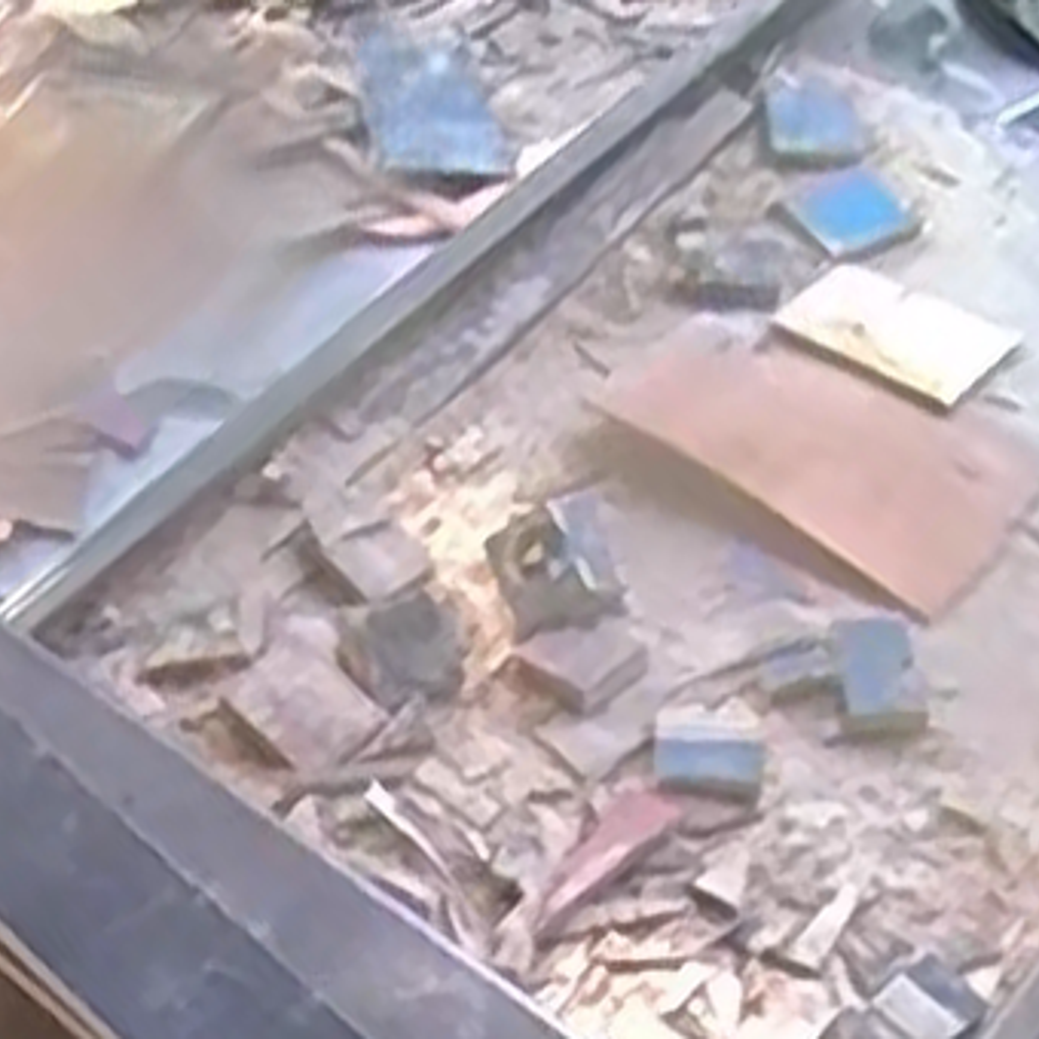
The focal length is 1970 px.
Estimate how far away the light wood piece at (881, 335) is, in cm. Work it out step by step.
Edges: (802, 290), (989, 374)
Actual size ≈ 11.2 cm
Apparent size = √((989 - 802)² + (374 - 290)²) = 205 px
Depth = focal length · actual size / apparent size = 1970 · 11.2 / 205 = 107.6 cm
